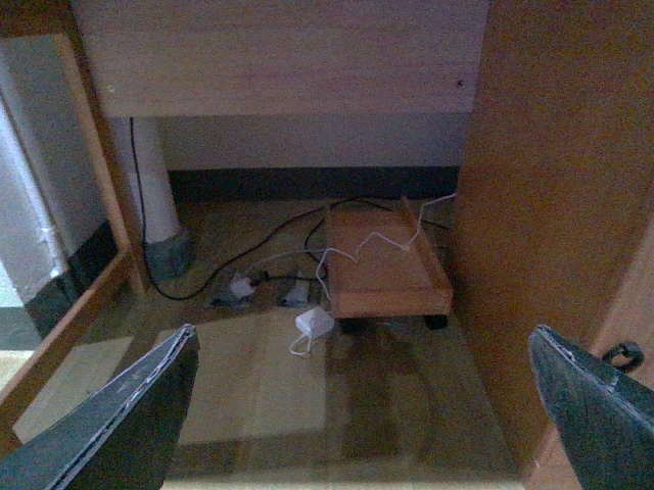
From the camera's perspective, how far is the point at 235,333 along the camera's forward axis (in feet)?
2.84

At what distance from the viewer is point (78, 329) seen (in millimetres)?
798

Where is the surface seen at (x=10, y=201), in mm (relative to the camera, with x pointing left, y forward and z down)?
(579, 737, -88)

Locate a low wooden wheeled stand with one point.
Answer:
[387,267]

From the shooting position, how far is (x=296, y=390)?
74.3 centimetres

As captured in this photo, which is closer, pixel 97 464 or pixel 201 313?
pixel 97 464

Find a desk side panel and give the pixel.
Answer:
[552, 204]

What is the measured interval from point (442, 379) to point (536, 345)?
719 millimetres

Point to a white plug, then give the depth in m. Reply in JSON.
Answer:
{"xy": [314, 323], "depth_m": 0.866}

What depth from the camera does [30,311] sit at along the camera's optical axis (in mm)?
768

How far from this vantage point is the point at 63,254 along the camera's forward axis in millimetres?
833

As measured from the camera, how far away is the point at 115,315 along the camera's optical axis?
2.999 ft

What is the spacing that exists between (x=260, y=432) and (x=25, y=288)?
0.52 meters

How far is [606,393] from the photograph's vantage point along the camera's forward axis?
76 millimetres

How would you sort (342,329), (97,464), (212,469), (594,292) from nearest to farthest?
(97,464) → (594,292) → (212,469) → (342,329)

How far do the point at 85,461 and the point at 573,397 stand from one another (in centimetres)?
9.2

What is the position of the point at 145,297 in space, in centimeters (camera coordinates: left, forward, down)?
(43.5, 97.1, 11.4)

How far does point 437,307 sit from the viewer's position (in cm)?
83.4

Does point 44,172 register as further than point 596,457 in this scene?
Yes

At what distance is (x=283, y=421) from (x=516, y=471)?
37.3 cm
